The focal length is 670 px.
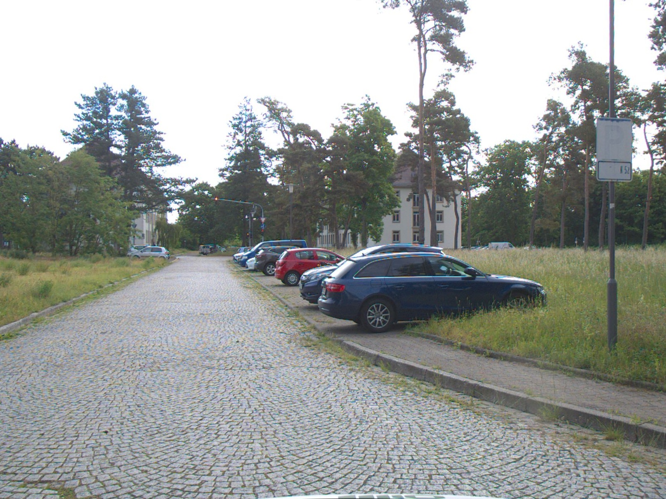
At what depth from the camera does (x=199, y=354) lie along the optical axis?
33.4 feet

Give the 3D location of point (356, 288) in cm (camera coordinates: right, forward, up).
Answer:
(44, 1269, -70)

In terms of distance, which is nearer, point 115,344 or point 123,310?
point 115,344

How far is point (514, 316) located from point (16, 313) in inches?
440

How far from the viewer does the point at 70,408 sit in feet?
22.2

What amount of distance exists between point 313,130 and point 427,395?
65.3m

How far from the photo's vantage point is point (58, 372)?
9045 mm

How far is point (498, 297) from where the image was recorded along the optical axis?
13.0 meters

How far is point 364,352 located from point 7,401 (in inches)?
199

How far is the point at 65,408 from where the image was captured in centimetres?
675

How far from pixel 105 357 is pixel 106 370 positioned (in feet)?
3.65

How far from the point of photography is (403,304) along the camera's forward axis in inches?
500

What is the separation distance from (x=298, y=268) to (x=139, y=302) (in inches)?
341

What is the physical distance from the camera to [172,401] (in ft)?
23.2

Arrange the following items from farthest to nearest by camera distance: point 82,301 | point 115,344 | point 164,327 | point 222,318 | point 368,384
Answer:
point 82,301 > point 222,318 > point 164,327 > point 115,344 > point 368,384

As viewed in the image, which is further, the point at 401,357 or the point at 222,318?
the point at 222,318

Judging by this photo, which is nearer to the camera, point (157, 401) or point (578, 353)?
point (157, 401)

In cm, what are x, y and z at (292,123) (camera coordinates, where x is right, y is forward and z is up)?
(-435, 7345, 1308)

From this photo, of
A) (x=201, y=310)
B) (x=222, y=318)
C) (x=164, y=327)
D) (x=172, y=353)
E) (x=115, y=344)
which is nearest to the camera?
(x=172, y=353)

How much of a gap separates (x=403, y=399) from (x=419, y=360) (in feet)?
6.76

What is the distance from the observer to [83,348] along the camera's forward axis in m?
11.2

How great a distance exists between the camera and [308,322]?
15.2m

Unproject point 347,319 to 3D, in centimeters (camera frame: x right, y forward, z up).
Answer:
(27, 1266, -125)
